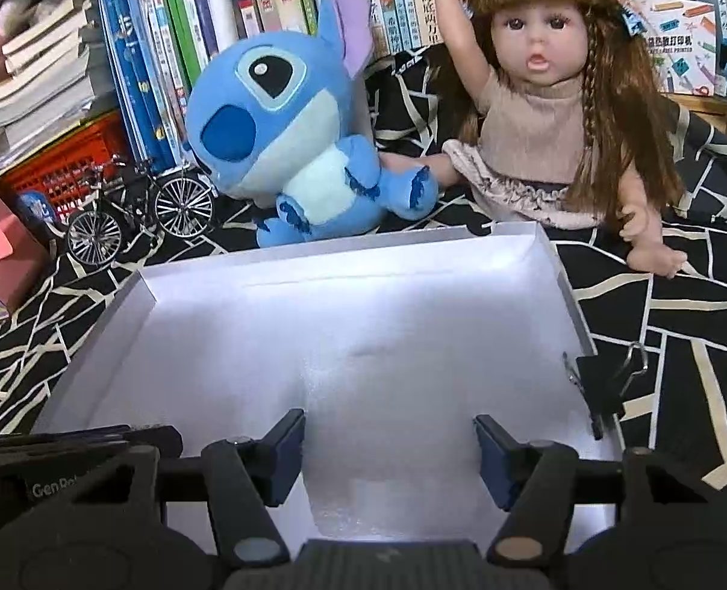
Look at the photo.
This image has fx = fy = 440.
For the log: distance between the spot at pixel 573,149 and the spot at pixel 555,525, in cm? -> About 29.1 centimetres
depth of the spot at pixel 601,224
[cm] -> About 29.3 centimetres
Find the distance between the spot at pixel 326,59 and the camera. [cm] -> About 28.9 centimetres
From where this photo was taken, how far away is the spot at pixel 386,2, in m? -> About 0.347 metres
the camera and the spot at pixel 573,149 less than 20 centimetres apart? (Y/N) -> N
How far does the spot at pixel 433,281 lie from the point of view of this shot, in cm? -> About 28.2 centimetres
